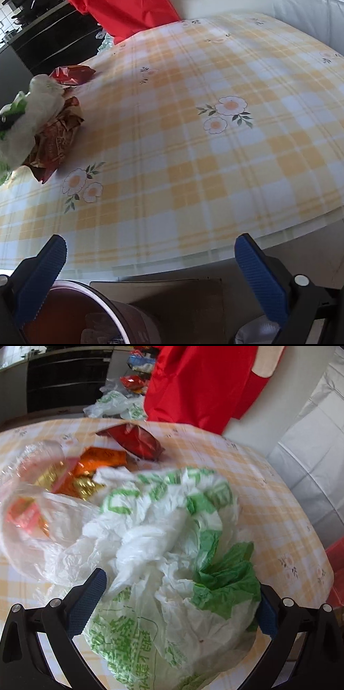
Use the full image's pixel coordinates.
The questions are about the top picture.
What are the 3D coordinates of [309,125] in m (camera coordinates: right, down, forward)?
(0.152, -0.052, 0.193)

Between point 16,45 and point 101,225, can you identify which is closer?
point 101,225

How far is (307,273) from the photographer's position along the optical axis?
1.590 feet

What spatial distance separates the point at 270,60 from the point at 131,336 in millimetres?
454

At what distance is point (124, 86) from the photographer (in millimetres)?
344

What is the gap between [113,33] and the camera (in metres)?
0.52

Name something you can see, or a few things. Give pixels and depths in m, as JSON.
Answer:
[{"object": "cardboard sheet", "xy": [185, 315], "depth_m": 0.428}, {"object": "brown bin", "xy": [89, 342], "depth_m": 0.330}]

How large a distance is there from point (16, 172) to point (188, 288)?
1.535 ft

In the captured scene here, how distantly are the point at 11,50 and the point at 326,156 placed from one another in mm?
2383

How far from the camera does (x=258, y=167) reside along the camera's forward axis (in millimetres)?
184

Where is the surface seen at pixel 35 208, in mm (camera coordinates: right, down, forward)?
(-180, 48, 235)

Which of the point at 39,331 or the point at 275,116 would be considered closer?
the point at 275,116

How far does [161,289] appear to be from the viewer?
480mm

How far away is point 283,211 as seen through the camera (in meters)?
0.15

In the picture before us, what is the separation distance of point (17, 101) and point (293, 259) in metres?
0.74

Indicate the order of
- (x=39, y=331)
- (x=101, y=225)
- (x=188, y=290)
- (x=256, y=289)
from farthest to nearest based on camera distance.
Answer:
(x=188, y=290)
(x=39, y=331)
(x=101, y=225)
(x=256, y=289)

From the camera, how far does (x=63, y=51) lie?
159.2 centimetres

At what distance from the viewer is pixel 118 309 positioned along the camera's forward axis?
0.26 meters
